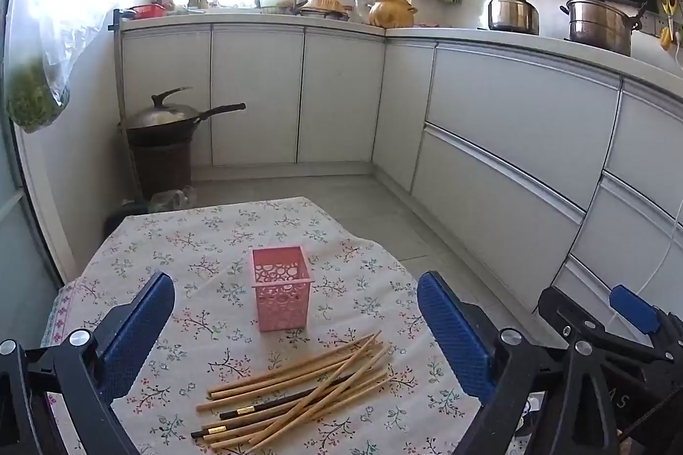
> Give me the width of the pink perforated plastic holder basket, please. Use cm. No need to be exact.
around 7 centimeters
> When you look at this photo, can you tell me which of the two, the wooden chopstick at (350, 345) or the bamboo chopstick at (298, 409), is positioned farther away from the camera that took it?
the wooden chopstick
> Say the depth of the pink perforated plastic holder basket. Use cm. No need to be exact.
around 42 centimeters
